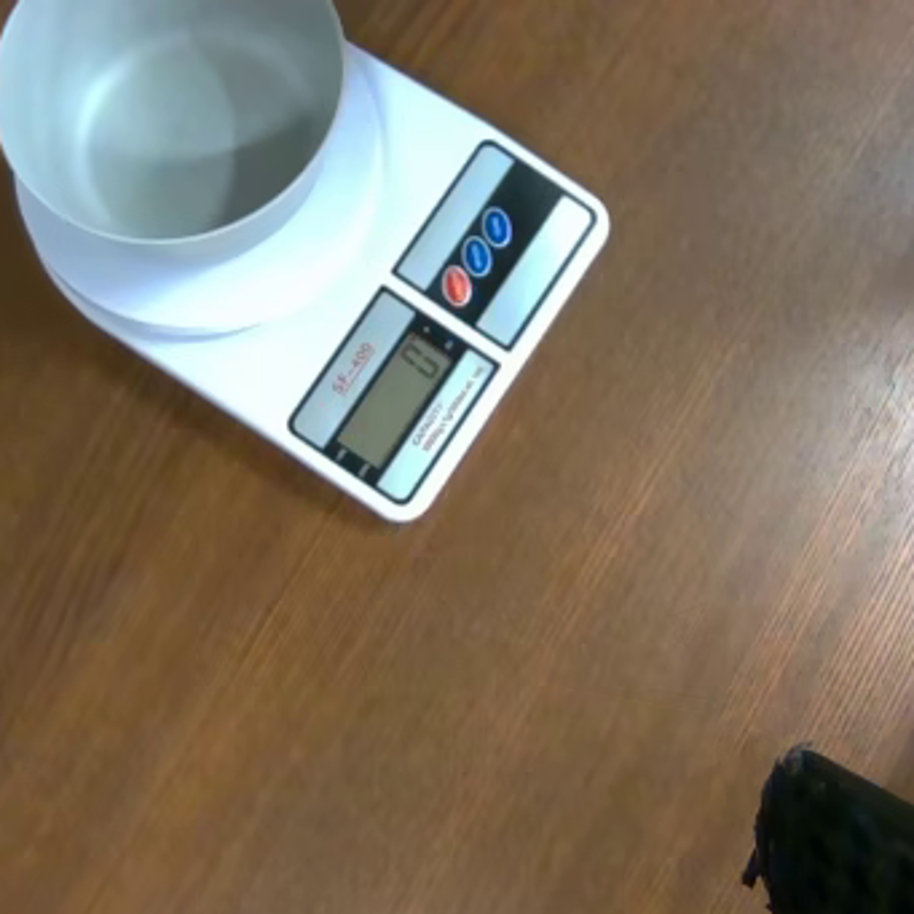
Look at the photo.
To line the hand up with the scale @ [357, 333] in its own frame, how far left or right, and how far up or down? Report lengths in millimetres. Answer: Left: 4 millimetres, down: 24 millimetres.
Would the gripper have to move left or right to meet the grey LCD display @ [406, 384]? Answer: Right.
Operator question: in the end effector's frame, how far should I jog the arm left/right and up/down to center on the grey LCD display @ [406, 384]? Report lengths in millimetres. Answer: Right: 14 millimetres, down: 41 millimetres.
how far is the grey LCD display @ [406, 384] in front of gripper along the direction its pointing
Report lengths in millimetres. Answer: 247 millimetres.
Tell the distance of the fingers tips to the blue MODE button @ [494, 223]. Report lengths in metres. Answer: 0.287 metres.
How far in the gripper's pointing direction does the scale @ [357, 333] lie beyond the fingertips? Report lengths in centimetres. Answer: 25.7 centimetres.
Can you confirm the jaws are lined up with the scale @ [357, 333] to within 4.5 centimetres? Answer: Yes.
